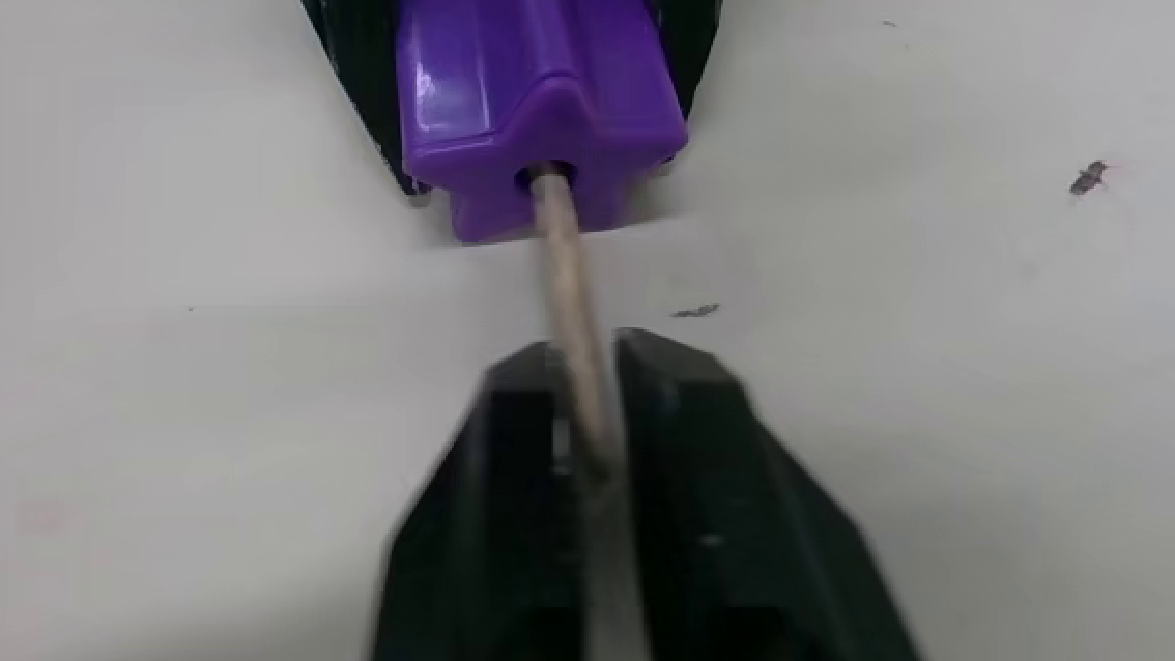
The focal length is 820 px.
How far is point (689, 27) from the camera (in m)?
0.10
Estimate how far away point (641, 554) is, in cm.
8.6
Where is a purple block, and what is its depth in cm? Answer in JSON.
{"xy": [527, 44], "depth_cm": 9.3}
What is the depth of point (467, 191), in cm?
9.9
